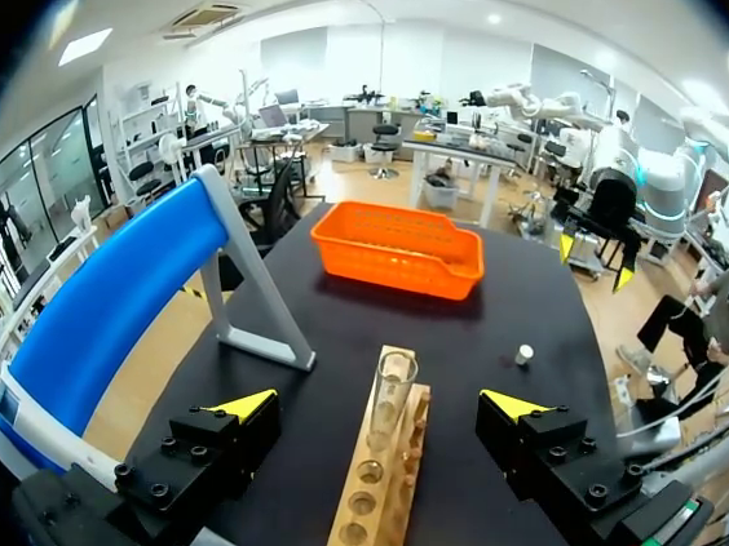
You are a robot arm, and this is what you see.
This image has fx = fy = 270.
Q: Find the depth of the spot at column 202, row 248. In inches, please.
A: 8.1
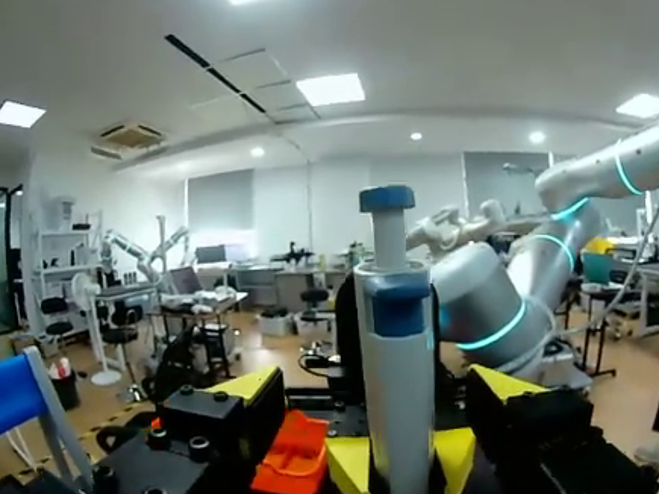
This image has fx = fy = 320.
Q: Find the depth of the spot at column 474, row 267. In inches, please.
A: 12.7
